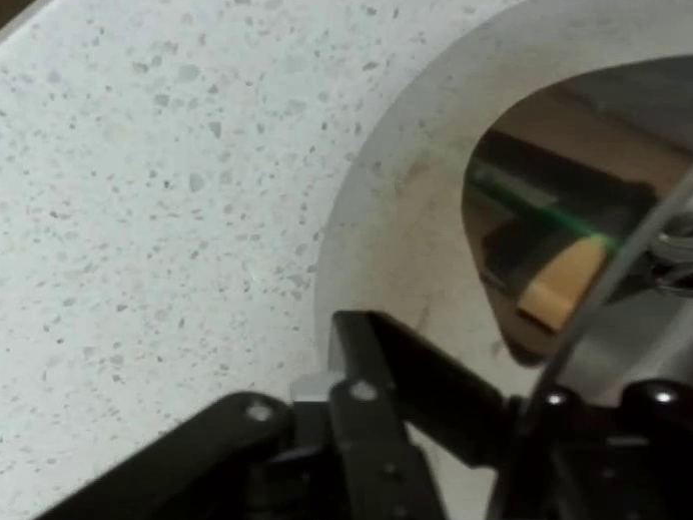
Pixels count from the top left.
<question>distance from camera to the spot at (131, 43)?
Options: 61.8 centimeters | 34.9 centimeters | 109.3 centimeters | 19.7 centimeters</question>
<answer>19.7 centimeters</answer>
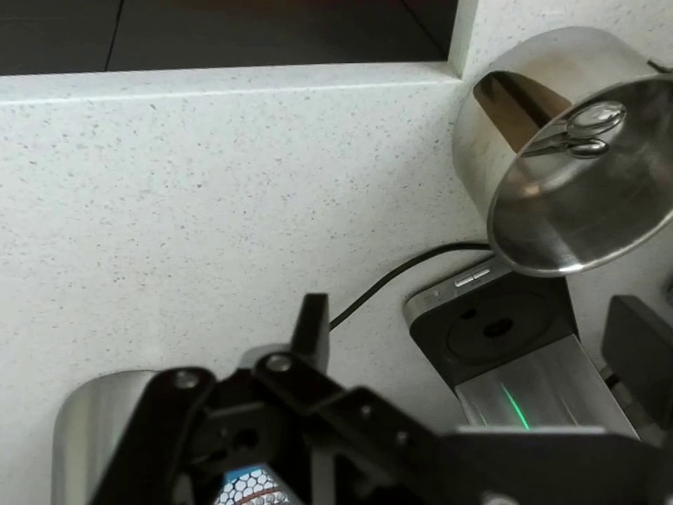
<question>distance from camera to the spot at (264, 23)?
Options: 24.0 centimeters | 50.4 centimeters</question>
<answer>50.4 centimeters</answer>
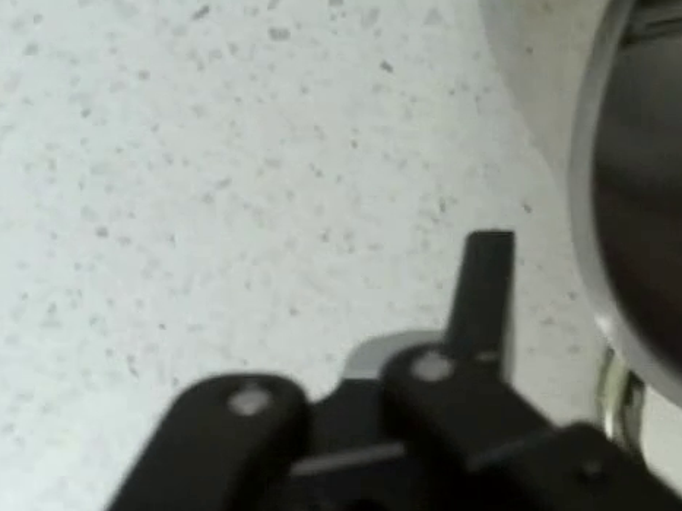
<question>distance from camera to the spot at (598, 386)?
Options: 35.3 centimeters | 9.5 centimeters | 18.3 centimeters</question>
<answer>35.3 centimeters</answer>
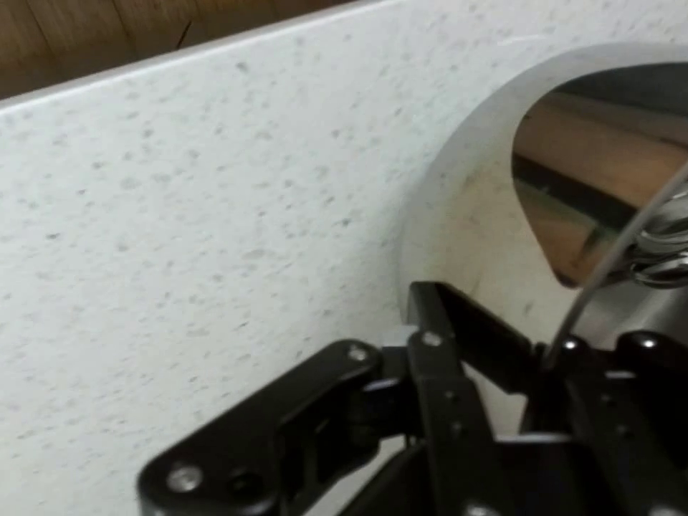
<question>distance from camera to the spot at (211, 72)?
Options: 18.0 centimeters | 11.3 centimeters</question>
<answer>18.0 centimeters</answer>
